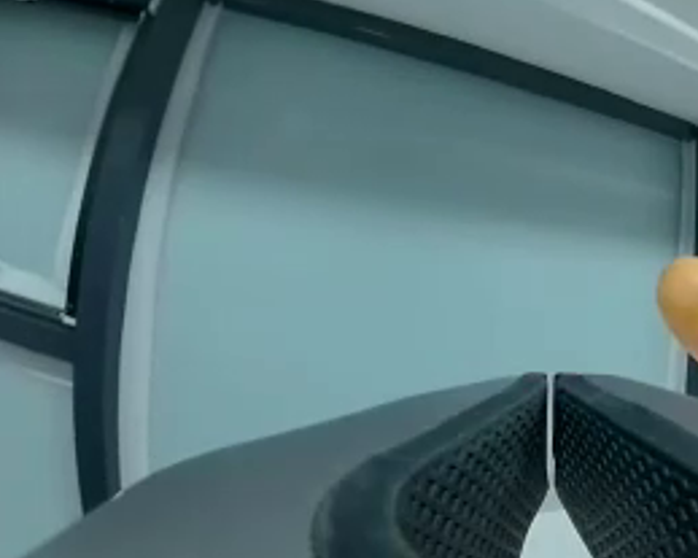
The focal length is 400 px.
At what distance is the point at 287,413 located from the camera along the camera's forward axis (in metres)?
1.090

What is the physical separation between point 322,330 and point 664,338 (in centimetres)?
107.8

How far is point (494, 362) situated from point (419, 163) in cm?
58.0

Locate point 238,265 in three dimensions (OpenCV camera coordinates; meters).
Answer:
(-0.264, -0.028, 1.066)

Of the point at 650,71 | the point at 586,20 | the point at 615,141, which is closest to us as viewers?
the point at 586,20

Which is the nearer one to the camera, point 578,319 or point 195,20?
point 195,20

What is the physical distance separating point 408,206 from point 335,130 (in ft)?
0.883

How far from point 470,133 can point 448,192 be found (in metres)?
0.182

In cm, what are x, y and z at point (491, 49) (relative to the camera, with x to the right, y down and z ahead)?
(35.3, -63.5, 97.2)

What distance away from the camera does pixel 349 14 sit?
96.8 cm

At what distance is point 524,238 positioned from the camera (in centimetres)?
106.8

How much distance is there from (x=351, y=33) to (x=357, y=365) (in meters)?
0.851

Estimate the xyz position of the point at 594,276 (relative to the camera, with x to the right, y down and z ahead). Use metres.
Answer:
(0.712, 0.021, 1.080)

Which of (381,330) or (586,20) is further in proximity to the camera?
(381,330)

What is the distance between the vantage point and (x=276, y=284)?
1070mm

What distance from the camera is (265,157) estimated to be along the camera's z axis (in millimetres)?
1047

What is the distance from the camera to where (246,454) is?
4.21 inches

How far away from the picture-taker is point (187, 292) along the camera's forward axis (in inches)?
42.14

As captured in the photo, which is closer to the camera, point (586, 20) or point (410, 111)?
point (586, 20)

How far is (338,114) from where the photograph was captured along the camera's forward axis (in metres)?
1.041

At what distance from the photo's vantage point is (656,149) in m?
1.052

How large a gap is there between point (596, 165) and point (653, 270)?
1.376 ft

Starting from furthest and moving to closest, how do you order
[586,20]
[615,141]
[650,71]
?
1. [615,141]
2. [650,71]
3. [586,20]
